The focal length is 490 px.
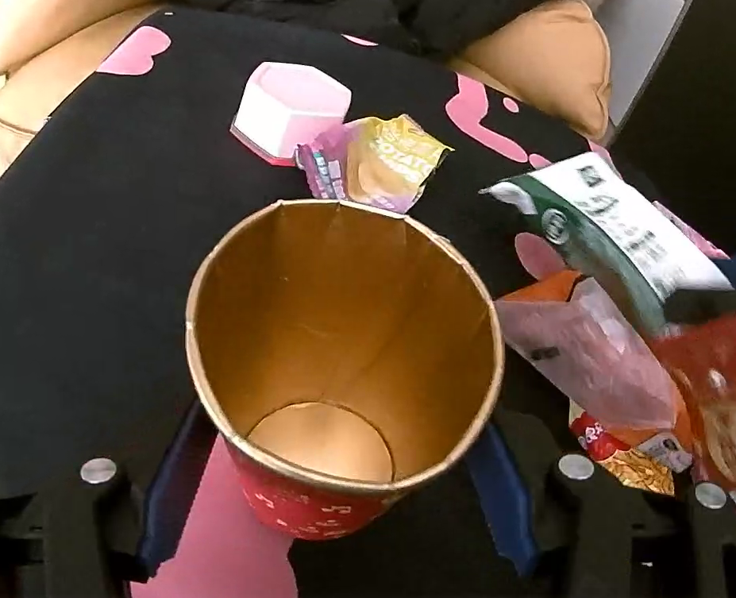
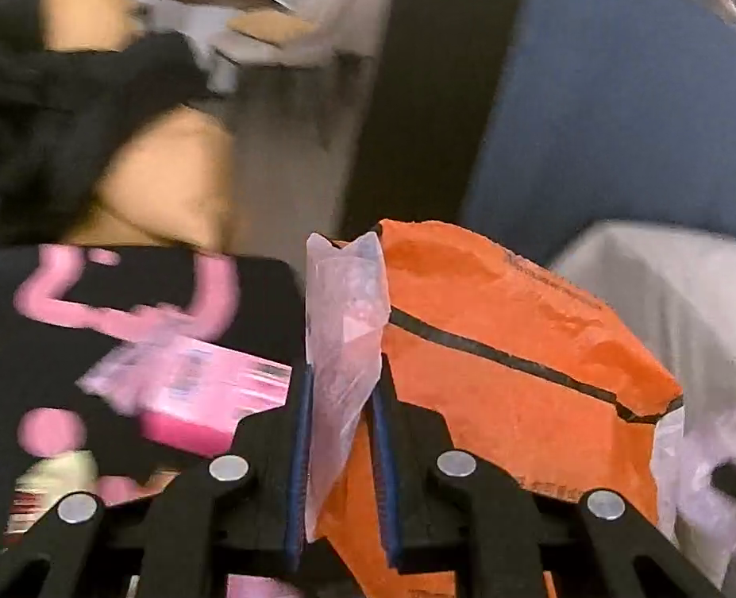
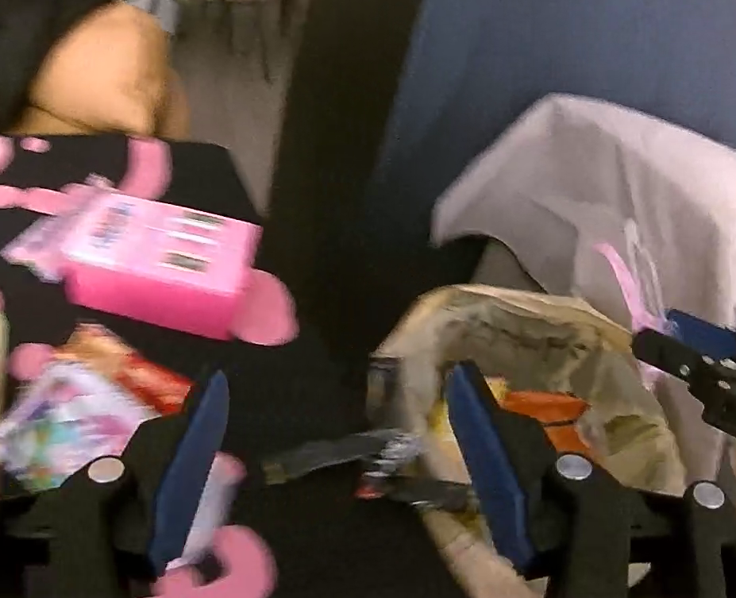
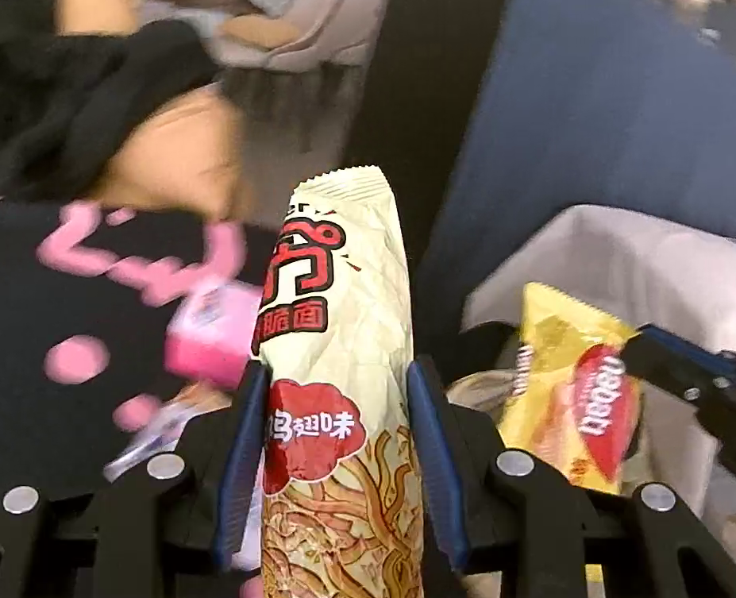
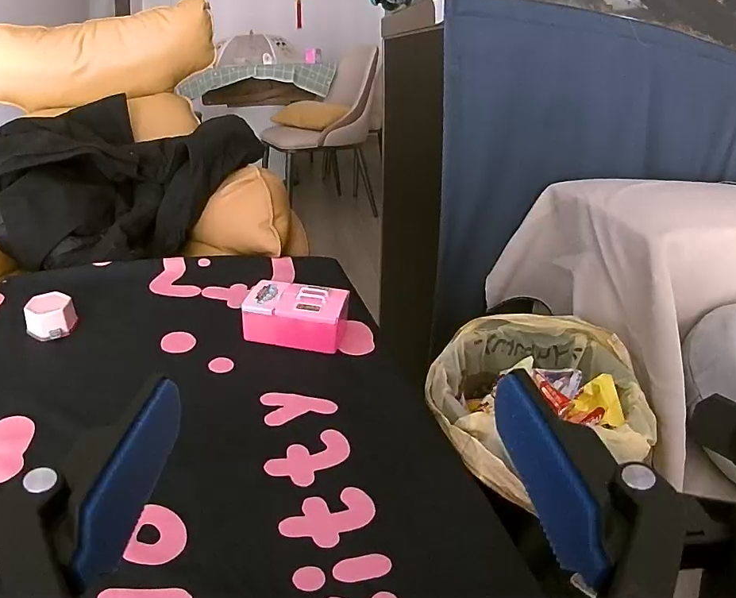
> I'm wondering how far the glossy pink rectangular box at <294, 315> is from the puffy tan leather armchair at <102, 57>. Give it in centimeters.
95.2 centimeters
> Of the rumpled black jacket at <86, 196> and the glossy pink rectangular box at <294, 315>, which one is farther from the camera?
the rumpled black jacket
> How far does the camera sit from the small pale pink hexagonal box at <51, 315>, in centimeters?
48.4 centimeters
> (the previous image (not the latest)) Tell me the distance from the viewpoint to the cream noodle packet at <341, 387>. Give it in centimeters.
10.7 centimeters
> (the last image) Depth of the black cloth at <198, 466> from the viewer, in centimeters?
36.5 centimeters
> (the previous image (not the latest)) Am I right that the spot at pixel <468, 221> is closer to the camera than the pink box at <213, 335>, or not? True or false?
false
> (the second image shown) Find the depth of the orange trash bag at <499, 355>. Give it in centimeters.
14.3 centimeters
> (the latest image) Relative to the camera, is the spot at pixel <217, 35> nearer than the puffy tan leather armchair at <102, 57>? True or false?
false
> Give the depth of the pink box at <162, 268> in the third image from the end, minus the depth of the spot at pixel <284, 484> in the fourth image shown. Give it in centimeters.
16.7 centimeters
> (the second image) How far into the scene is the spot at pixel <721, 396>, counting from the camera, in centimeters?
32.3 centimeters
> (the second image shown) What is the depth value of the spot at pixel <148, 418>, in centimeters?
30.1 centimeters
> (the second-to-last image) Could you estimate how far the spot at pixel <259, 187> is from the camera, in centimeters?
192.7 centimeters
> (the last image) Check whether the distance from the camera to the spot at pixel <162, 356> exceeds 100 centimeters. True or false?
false
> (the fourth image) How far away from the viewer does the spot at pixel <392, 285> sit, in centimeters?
13.2 centimeters
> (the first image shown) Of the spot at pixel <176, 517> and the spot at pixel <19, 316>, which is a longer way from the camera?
the spot at pixel <19, 316>
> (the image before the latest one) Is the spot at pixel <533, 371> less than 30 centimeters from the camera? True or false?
true
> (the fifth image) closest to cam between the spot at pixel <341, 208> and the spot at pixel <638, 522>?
the spot at pixel <638, 522>
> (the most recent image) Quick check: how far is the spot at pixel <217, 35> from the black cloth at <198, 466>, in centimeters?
455.2 centimeters
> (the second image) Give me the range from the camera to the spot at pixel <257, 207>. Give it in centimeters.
174.1 centimeters
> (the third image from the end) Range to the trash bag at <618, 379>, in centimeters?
35.7 centimeters
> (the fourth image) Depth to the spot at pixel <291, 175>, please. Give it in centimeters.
212.1 centimeters
